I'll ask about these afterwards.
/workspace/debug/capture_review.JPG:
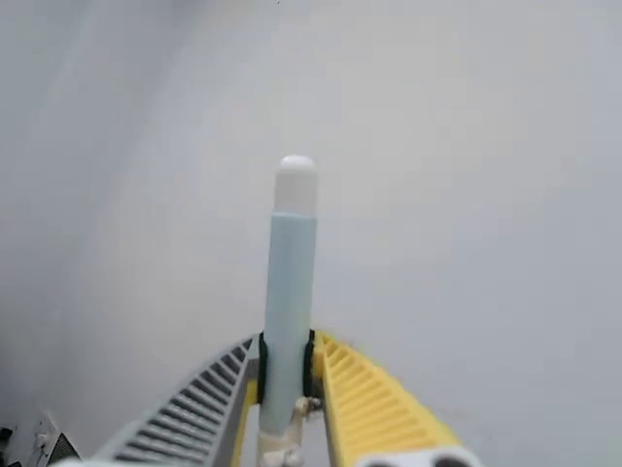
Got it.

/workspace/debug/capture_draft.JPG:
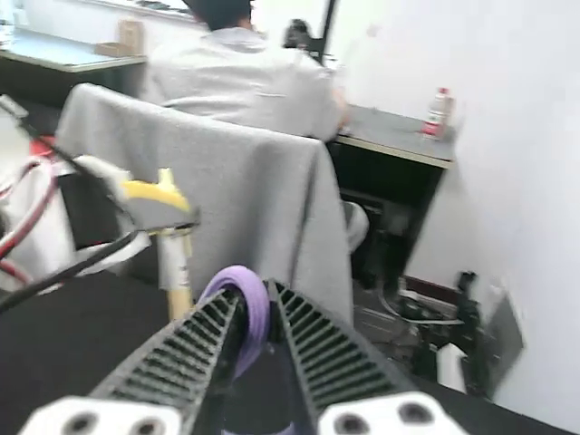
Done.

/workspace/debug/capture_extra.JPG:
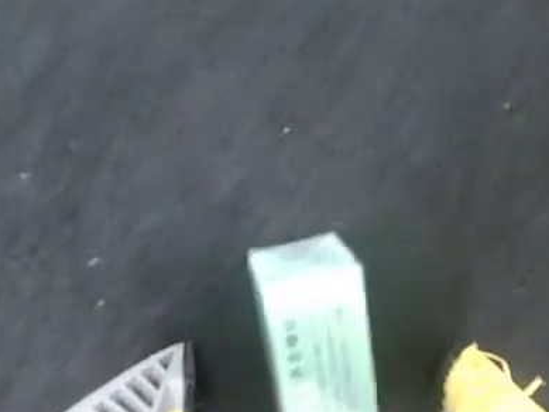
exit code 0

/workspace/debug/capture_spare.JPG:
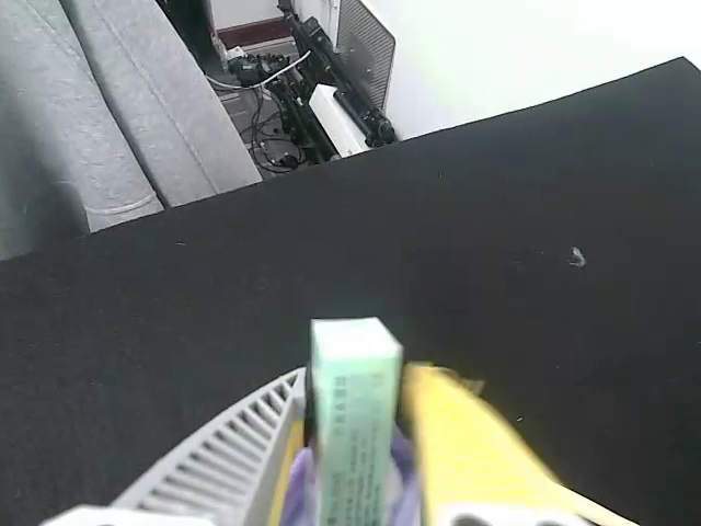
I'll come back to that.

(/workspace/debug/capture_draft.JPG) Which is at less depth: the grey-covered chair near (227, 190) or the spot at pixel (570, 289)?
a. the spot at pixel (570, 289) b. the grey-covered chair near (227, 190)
b
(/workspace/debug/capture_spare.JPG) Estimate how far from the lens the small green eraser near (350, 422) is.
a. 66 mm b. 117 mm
b
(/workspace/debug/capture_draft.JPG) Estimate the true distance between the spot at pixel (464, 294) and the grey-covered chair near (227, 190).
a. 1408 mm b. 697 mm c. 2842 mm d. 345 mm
a
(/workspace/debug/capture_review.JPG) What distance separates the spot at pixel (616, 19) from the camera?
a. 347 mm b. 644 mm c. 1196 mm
b
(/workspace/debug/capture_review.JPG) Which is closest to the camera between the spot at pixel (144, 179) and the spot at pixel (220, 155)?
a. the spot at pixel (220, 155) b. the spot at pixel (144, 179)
a
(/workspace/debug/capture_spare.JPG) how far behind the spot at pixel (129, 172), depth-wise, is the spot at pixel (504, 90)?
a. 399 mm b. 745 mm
a
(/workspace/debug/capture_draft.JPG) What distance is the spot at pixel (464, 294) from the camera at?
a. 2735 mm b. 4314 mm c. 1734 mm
c
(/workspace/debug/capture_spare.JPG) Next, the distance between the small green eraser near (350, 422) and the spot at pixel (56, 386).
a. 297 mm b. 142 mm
a
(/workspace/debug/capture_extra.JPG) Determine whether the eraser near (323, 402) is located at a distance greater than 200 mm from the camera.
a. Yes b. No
b
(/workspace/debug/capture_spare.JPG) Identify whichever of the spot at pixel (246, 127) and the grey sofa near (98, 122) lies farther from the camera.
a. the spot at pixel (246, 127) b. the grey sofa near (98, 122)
a
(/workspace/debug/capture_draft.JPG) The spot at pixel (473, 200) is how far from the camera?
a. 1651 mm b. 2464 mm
a
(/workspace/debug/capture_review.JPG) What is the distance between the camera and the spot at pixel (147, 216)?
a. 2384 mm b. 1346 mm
b
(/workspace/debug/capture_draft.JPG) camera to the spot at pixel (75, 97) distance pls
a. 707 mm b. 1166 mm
a
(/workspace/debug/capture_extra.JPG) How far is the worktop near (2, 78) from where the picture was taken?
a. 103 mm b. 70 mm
a
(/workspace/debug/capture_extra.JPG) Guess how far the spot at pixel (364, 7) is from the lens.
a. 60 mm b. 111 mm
b
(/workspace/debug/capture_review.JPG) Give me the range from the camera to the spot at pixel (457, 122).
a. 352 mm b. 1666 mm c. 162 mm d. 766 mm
d
